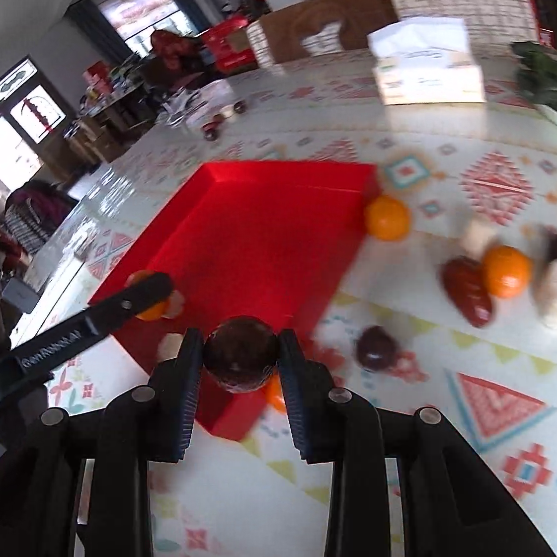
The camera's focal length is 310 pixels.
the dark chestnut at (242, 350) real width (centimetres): 2.8
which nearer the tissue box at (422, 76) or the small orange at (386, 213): small orange
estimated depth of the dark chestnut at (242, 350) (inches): 4.1
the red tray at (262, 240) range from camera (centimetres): 28.9
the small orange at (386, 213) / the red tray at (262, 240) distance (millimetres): 123
